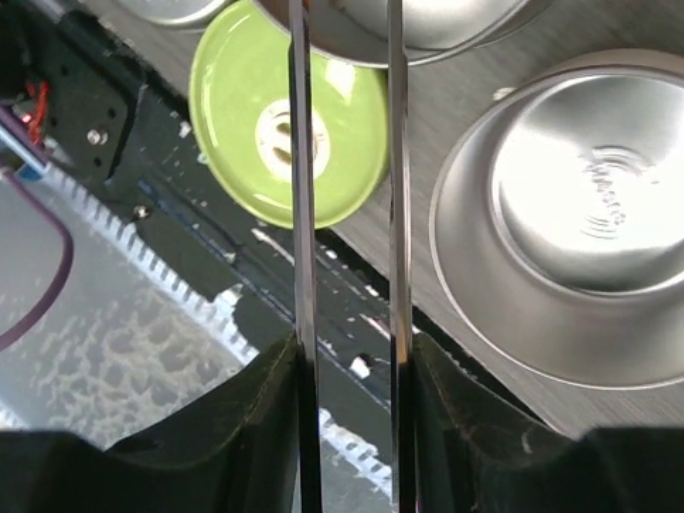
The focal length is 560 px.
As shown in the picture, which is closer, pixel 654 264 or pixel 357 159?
pixel 654 264

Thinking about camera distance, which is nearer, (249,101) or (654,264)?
(654,264)

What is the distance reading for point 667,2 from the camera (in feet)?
0.645

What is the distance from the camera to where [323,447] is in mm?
387

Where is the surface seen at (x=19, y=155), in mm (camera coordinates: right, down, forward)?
(-237, -74, 417)

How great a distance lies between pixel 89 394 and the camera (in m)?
0.512

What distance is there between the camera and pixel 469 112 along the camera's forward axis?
247 mm

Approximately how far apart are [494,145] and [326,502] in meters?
0.302

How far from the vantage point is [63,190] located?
406 millimetres

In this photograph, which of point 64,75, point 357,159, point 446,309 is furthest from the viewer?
point 64,75

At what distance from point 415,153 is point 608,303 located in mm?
111

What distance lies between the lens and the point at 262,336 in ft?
1.209

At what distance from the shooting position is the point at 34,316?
31.6 centimetres

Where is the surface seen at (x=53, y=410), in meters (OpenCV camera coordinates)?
(-0.291, 0.155, 0.562)

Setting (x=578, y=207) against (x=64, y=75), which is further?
(x=64, y=75)

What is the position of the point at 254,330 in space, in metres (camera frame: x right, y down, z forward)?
(-0.058, 0.049, 0.371)

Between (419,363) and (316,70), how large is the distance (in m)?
0.186

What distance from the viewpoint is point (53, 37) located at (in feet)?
1.117

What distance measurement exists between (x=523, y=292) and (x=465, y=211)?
0.047 metres

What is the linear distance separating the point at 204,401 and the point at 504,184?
7.27 inches

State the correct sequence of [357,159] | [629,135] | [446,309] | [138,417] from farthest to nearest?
[138,417]
[446,309]
[357,159]
[629,135]

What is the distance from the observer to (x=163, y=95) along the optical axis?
1.075ft

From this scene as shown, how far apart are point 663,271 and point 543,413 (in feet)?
0.348
